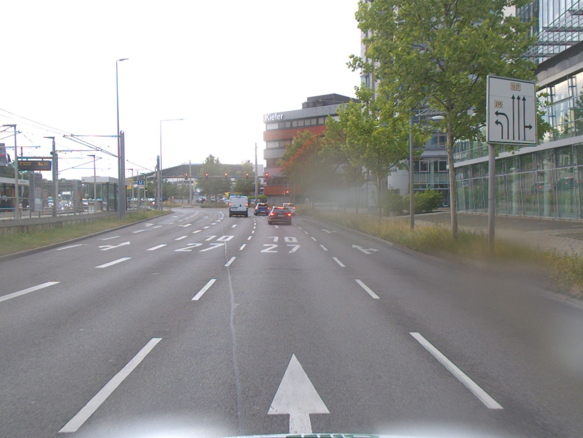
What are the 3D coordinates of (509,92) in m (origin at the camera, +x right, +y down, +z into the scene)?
(6.01, -3.32, 16.11)

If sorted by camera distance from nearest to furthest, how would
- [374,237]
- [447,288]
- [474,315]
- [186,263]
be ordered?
1. [474,315]
2. [447,288]
3. [186,263]
4. [374,237]

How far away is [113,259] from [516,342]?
44.8 feet

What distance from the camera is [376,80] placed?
18.6 meters

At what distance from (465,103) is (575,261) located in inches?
309

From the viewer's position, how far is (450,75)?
691 inches

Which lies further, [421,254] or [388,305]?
[421,254]

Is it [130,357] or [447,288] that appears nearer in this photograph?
[130,357]

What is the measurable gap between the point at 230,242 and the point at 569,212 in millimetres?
23609

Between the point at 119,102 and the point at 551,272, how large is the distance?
3704 centimetres

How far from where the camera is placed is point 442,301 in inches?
406

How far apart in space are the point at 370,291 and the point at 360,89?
27.0 meters

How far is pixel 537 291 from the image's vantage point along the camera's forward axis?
1127 centimetres

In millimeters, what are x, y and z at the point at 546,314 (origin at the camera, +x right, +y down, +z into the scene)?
(3975, 1407, 9105)

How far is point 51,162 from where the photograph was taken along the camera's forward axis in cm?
3218

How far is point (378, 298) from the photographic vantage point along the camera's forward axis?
10626 millimetres

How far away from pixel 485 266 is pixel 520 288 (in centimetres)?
271

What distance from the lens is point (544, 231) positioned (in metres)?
24.1

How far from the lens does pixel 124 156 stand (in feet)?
167

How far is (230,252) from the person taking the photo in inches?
835

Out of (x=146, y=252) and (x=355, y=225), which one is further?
(x=355, y=225)

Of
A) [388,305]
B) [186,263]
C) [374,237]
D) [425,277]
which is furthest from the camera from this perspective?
[374,237]

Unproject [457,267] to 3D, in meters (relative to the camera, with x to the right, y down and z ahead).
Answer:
(4.61, 1.28, 16.31)
